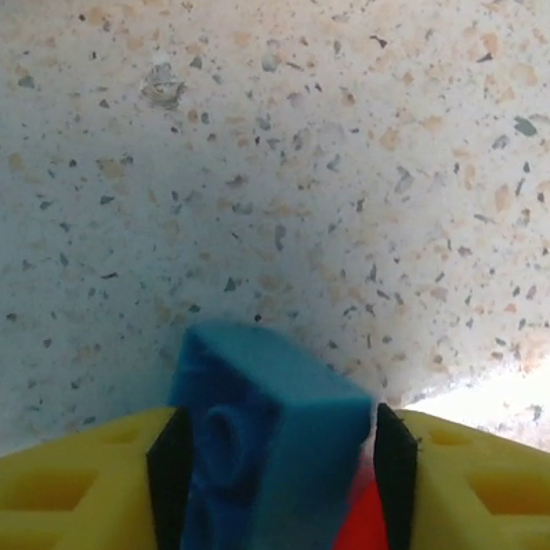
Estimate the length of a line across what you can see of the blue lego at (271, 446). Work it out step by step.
True size ~ 2.8 cm
Edge pixels: (195, 446), (359, 446)
Size in the image = 359 - 195 = 164 px
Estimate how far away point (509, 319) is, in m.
0.113
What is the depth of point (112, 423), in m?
0.081
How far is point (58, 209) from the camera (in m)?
0.105
